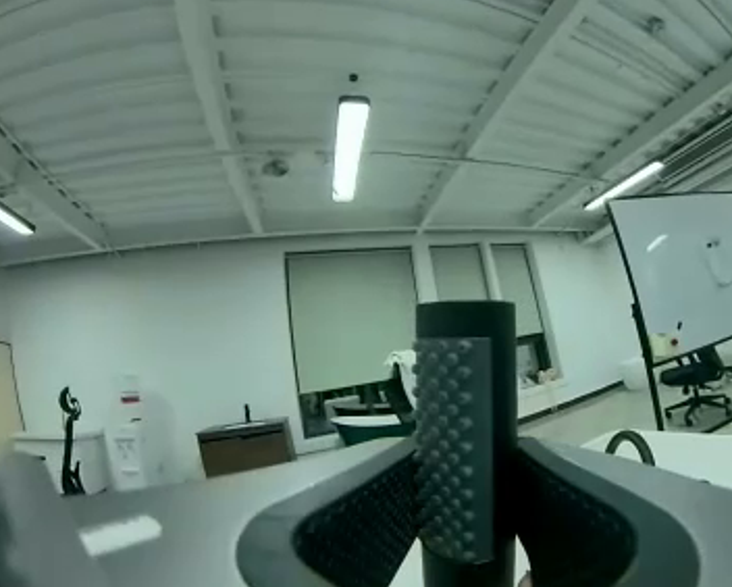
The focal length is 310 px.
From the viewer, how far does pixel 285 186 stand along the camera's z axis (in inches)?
125.85

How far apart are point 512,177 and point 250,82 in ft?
9.096

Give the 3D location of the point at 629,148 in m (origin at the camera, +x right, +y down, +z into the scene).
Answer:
(2.594, -1.551, 2.308)

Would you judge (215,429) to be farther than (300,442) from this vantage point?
No

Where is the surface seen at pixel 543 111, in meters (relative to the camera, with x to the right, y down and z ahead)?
(1.411, -1.588, 2.156)

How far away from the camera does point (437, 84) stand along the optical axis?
78.26 inches

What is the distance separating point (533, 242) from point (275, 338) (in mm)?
3844

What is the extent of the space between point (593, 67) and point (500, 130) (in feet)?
3.170

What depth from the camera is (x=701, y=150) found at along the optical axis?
2011mm

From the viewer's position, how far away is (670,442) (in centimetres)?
80.2

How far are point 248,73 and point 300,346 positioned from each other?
2800mm

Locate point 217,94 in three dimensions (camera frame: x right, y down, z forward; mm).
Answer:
(-1004, -1205, 1841)

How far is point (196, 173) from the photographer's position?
9.240ft

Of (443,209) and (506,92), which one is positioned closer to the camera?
(506,92)

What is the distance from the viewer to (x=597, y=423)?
9.152 feet

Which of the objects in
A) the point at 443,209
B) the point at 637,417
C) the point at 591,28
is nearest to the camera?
the point at 591,28

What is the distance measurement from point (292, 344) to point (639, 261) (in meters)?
3.524

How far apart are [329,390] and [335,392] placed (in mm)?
77

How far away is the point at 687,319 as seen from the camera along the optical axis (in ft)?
3.430

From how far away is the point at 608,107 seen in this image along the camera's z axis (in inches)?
78.12

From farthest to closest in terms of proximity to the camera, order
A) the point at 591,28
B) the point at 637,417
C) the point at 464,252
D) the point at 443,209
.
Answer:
the point at 464,252
the point at 443,209
the point at 637,417
the point at 591,28

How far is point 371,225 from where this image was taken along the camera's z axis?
388.5cm

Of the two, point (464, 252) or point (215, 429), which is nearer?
point (215, 429)
